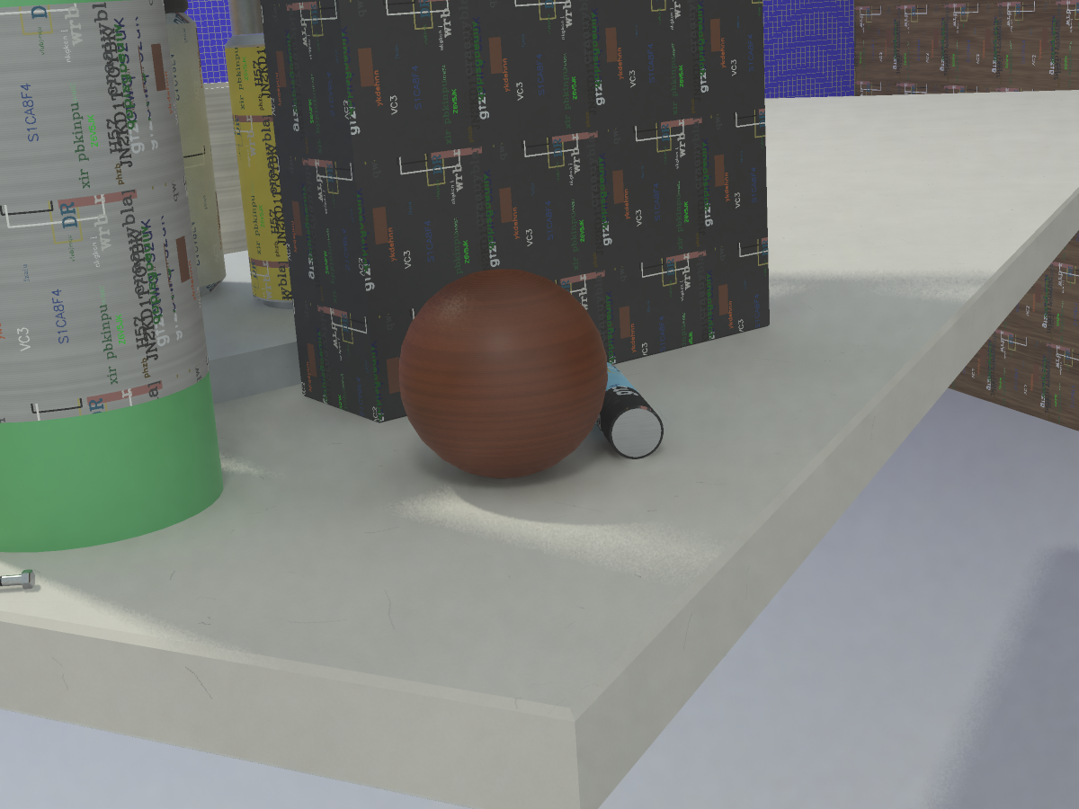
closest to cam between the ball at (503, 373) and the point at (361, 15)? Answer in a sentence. The ball at (503, 373) is closer to the camera.
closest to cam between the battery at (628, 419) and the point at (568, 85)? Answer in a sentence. The battery at (628, 419) is closer to the camera.
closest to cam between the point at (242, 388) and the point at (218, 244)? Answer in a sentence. The point at (242, 388) is closer to the camera.
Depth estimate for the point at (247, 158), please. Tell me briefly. Around 67.0 cm.
